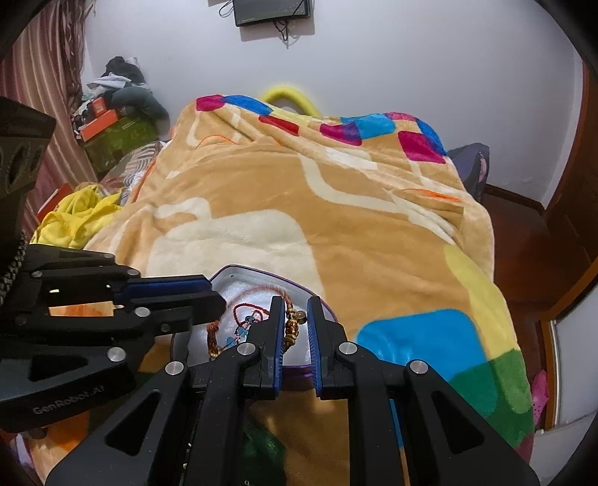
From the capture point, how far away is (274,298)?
0.380ft

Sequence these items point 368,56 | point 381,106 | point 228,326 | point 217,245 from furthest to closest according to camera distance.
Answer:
point 381,106 → point 368,56 → point 217,245 → point 228,326

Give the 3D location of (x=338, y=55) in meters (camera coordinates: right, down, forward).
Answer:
(0.243, -0.999, 0.872)

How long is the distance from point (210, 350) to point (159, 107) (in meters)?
1.77

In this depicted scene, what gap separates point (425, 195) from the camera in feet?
1.06

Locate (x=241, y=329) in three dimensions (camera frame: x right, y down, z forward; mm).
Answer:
(-32, 53, 140)

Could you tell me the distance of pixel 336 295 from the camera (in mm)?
174

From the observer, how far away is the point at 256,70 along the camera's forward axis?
102.7 cm

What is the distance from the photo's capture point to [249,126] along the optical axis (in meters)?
0.48

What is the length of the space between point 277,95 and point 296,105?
12.5 centimetres

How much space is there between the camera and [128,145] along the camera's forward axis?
1175 millimetres

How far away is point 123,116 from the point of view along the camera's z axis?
1.06m

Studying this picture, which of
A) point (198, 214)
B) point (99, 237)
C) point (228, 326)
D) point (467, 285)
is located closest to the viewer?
point (228, 326)

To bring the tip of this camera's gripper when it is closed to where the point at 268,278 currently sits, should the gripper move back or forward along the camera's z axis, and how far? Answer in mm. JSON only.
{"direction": "forward", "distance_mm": 32}

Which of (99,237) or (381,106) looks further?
(381,106)

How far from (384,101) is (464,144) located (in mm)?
570

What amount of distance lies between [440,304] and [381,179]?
300 millimetres

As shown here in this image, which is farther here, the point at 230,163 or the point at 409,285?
the point at 230,163

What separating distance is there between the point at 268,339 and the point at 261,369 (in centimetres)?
1.5

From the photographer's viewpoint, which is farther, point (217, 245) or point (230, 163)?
point (230, 163)

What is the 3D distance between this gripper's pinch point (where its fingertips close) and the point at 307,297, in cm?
2.3

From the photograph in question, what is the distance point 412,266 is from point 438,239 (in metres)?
0.07

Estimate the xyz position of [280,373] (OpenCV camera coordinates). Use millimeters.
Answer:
(-4, 44, 73)

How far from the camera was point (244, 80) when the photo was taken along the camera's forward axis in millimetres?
1087

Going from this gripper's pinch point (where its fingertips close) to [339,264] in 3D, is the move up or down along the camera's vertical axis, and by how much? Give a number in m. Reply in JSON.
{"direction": "up", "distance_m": 0.022}

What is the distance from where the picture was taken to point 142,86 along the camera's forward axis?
1.09m

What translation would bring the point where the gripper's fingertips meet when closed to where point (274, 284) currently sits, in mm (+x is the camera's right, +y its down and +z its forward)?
(-13, -11, 30)
